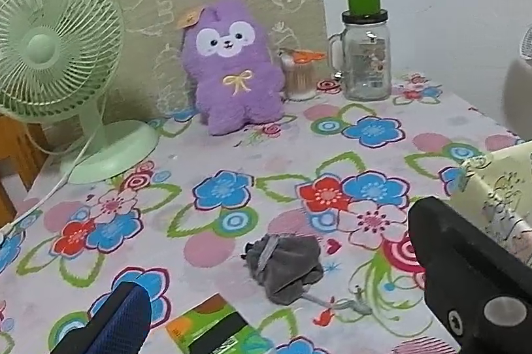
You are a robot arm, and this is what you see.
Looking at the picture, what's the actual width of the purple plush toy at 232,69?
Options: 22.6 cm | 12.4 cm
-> 12.4 cm
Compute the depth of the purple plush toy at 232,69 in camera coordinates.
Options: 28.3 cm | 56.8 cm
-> 56.8 cm
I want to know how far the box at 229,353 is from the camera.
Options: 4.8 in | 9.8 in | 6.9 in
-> 9.8 in
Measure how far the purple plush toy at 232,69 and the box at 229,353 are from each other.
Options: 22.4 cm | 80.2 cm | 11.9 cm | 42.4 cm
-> 42.4 cm
